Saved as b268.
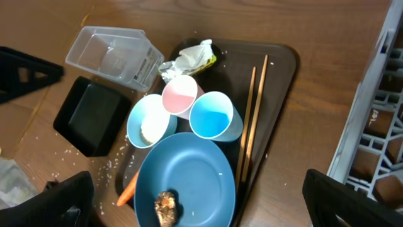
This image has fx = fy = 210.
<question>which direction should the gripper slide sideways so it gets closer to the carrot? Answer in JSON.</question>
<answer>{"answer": "left"}</answer>
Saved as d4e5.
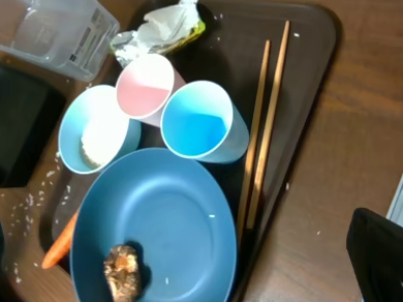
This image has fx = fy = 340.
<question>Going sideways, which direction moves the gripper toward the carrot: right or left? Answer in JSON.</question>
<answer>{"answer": "left"}</answer>
